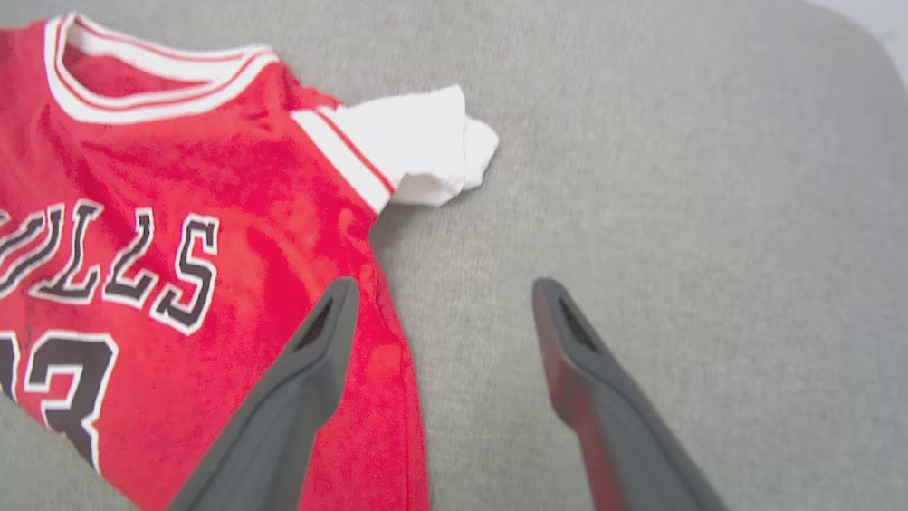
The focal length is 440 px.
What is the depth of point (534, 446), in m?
0.208
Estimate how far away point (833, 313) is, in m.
0.236
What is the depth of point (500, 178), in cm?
25.6
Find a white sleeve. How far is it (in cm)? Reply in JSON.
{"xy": [405, 144], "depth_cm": 21.6}
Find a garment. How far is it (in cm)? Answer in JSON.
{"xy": [127, 194], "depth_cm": 23.8}
